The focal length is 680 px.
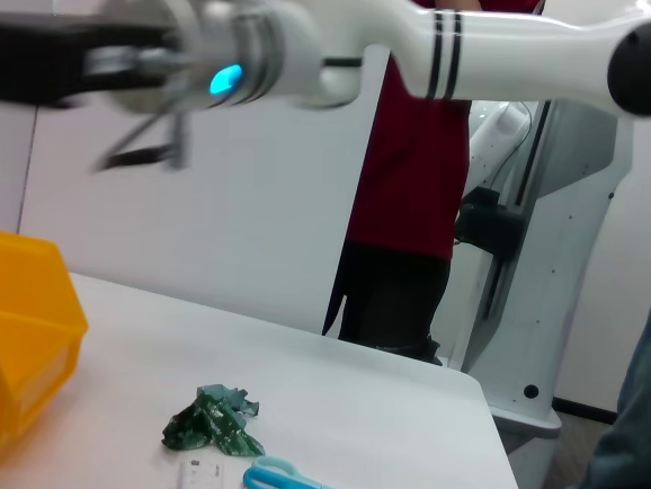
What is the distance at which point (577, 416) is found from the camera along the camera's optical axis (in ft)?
10.185

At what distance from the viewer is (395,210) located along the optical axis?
3.673 ft

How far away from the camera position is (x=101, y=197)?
2.808 ft

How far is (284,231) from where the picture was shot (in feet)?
2.816

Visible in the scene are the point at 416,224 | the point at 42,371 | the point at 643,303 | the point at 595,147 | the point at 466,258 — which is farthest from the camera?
the point at 643,303

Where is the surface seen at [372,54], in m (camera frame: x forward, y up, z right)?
(0.821, 0.227, 0.056)

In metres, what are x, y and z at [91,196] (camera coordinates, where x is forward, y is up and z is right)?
(0.856, 0.059, -0.289)

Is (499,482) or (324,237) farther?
(324,237)

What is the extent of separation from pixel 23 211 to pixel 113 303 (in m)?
0.185

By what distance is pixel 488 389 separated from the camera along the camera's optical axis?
2118 millimetres

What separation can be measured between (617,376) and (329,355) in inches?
104.96

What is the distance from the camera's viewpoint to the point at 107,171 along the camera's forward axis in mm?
850

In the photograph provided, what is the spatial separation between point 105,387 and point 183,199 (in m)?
0.319

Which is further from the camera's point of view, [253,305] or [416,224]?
[416,224]

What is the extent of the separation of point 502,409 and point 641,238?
126.3cm

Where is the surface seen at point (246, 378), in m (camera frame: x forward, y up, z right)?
(0.673, -0.131, -0.078)

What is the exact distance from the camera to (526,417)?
6.970 feet

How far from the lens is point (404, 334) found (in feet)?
3.861

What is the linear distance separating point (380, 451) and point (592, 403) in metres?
2.817

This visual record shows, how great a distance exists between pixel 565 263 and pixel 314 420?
1.586m

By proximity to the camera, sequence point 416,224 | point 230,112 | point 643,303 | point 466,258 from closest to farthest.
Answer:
point 230,112 → point 416,224 → point 466,258 → point 643,303

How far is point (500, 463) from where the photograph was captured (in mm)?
623

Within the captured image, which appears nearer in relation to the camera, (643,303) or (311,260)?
(311,260)
